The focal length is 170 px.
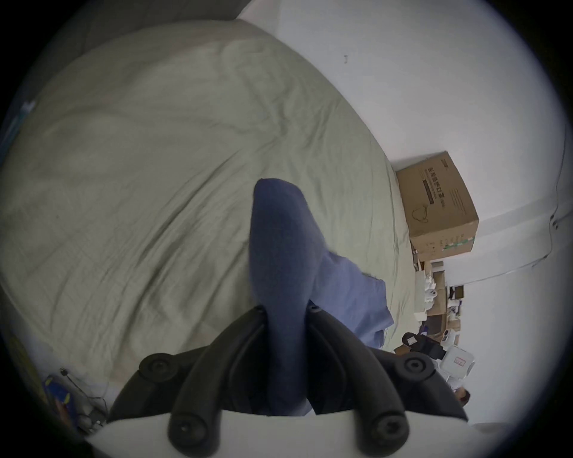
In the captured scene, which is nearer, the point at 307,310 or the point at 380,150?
the point at 307,310

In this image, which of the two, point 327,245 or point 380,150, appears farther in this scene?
point 380,150

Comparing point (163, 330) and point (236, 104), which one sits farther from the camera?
point (236, 104)

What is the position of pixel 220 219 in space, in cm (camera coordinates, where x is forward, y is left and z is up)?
(16.2, 6.6, 1.0)

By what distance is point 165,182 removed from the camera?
0.130 m

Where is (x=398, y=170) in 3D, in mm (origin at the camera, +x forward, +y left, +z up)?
(1129, -904, 479)

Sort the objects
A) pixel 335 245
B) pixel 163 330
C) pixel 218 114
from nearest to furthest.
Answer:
pixel 163 330 < pixel 218 114 < pixel 335 245

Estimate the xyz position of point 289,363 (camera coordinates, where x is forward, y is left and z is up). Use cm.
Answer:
(7.3, -0.2, -7.2)

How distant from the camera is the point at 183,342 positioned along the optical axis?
0.107 meters

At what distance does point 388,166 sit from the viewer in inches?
36.82

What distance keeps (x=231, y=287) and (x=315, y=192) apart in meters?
0.205

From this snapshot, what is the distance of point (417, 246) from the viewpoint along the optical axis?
3.093 ft

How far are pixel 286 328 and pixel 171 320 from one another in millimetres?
103

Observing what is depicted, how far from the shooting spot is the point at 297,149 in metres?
0.277

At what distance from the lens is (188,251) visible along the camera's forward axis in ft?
0.437

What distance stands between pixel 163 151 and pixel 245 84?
219 mm

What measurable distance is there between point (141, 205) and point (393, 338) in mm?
708

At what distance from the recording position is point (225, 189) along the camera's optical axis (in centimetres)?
17.3

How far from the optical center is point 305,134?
1.014ft

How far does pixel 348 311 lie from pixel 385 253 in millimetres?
283

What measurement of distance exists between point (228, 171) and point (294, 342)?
17.7 cm

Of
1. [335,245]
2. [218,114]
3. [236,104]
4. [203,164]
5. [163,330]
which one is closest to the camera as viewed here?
[163,330]

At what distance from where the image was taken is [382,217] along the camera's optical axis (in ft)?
1.697
